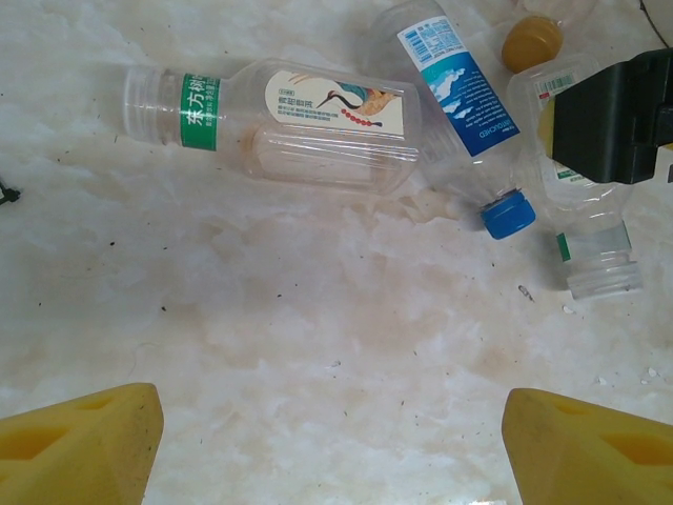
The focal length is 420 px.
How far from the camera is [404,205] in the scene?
286mm

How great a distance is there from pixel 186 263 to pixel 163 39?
153mm

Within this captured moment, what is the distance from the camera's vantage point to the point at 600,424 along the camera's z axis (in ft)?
0.24

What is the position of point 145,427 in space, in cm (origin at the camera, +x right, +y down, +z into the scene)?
(-3.9, 3.6, 8.7)

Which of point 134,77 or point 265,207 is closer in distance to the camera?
point 134,77

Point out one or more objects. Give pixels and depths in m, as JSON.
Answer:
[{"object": "crane-label bottle", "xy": [306, 126], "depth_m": 0.217}, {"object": "desk", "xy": [315, 316], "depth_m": 0.252}, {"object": "blue-label bottle", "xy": [464, 106], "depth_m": 0.248}]

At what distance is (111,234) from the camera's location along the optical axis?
0.769 ft

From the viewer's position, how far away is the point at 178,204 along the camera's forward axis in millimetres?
248

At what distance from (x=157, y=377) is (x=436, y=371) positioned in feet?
0.55

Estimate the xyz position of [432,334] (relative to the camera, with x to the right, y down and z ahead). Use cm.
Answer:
(6.7, 5.1, 26.8)

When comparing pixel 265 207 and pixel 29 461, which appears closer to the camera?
pixel 29 461

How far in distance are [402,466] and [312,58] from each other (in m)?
0.28

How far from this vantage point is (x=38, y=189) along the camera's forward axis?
230 millimetres

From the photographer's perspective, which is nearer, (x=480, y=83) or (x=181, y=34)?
(x=480, y=83)

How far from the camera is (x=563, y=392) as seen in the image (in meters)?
0.28

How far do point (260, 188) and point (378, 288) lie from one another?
0.10m

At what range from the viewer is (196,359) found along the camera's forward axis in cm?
23.0

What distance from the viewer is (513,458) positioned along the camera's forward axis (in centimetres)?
9.0
